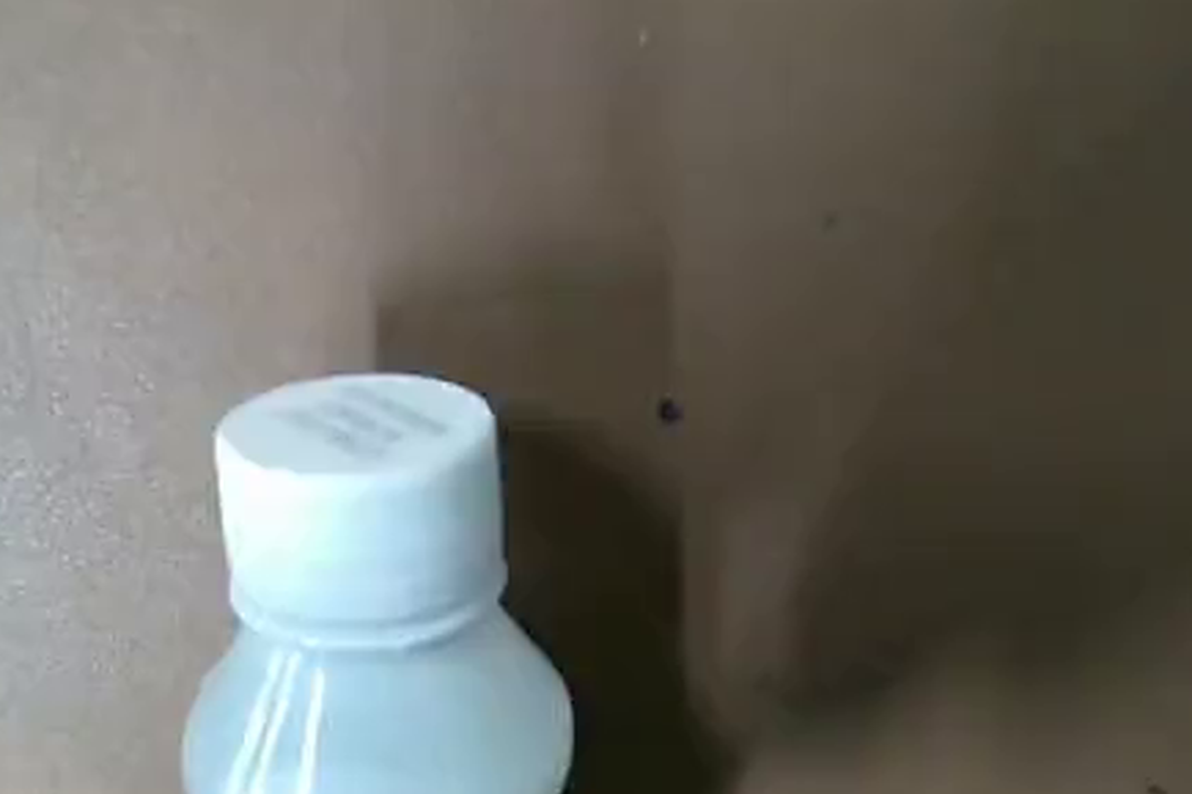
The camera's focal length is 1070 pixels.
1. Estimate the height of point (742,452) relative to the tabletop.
Its height is 0.0 centimeters.
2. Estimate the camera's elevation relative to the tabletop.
The camera is at 12.3 centimeters.
